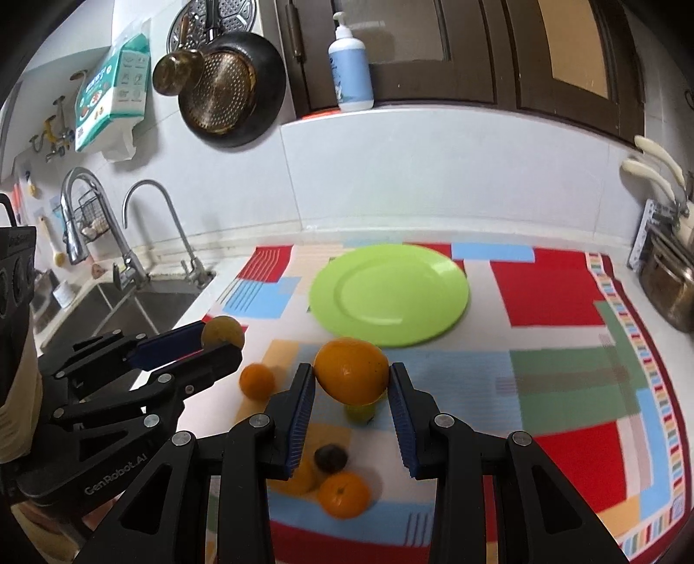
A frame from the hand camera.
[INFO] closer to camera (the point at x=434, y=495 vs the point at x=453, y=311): the point at x=434, y=495
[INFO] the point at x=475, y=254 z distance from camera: 41 cm
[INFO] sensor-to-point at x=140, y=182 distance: 31 cm
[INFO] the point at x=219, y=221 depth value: 52 cm
